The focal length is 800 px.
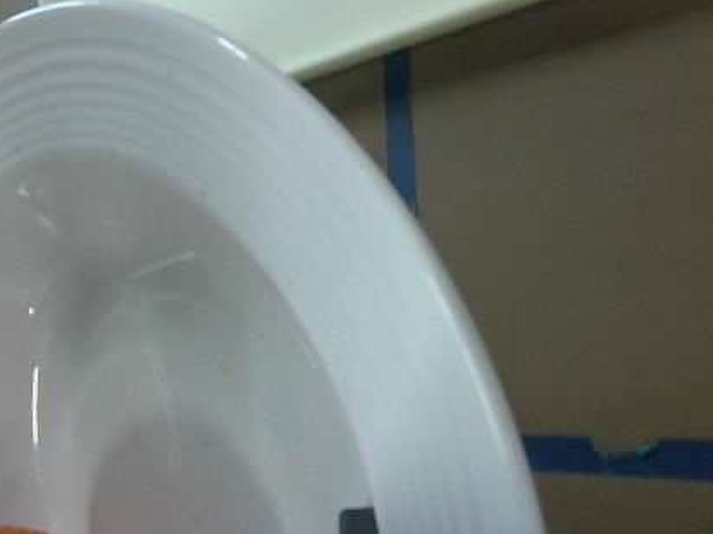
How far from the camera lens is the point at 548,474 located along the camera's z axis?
21.0 centimetres

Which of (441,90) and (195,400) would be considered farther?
(441,90)

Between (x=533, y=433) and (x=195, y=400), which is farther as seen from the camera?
(x=533, y=433)

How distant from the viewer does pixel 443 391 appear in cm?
11.5

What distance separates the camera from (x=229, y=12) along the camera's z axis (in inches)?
11.44

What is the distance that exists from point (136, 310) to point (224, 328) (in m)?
0.029

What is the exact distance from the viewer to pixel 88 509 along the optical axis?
0.208 meters

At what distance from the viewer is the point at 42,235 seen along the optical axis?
0.623 ft

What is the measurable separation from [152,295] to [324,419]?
5.4 centimetres

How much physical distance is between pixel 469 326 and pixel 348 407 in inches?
0.88

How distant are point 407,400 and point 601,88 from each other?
129mm

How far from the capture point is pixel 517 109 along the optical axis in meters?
0.225

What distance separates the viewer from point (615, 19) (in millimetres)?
210

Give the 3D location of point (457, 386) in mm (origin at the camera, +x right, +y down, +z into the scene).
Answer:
(14, 17, 115)

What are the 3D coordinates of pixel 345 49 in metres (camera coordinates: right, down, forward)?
(-0.004, -0.070, 0.256)

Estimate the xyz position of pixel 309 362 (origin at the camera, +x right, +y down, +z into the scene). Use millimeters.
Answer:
(-10, 19, 162)

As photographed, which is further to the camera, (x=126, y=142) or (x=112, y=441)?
(x=112, y=441)

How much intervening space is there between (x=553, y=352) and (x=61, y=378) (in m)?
0.130

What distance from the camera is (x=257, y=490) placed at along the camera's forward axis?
17.7 centimetres

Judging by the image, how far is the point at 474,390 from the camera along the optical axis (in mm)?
115

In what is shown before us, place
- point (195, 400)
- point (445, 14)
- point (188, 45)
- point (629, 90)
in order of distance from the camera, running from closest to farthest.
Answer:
point (188, 45) < point (195, 400) < point (629, 90) < point (445, 14)

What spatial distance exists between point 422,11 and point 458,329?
0.152 meters

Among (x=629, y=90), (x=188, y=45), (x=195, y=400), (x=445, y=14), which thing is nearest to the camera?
(x=188, y=45)
